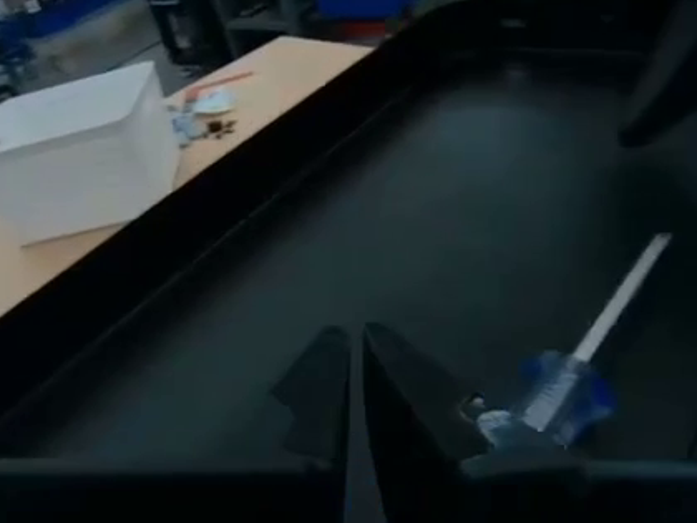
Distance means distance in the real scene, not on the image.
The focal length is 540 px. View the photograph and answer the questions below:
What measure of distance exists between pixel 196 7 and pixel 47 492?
12.423 ft

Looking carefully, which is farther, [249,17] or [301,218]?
[249,17]

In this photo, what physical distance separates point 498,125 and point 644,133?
0.392 feet

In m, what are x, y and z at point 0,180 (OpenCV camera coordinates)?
(-0.651, -0.152, 0.944)

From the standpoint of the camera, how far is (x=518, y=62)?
0.370 meters

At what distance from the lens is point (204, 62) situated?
3.521 metres

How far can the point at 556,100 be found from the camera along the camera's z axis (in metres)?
0.321

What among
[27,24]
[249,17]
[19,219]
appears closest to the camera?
[19,219]

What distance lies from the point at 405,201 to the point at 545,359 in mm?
125

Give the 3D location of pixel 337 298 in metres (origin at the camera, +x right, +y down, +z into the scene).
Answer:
(-0.005, 0.016, 0.238)

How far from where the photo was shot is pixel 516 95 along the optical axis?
0.337 meters

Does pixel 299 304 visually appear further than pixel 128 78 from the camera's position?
No

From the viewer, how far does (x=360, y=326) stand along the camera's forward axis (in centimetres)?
22.3

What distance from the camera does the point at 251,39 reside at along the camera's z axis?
3354 millimetres

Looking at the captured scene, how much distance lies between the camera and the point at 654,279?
210mm

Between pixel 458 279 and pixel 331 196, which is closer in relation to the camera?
pixel 458 279

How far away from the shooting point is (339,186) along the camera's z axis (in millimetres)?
305

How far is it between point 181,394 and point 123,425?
0.025m

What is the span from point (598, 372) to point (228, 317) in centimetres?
14.8

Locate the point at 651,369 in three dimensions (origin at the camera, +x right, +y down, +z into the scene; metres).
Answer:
(0.098, 0.035, 0.182)

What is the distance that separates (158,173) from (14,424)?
2.920 ft

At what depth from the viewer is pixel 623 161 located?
267 mm

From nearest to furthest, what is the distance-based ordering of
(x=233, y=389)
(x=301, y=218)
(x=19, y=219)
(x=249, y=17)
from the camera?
(x=233, y=389) < (x=301, y=218) < (x=19, y=219) < (x=249, y=17)
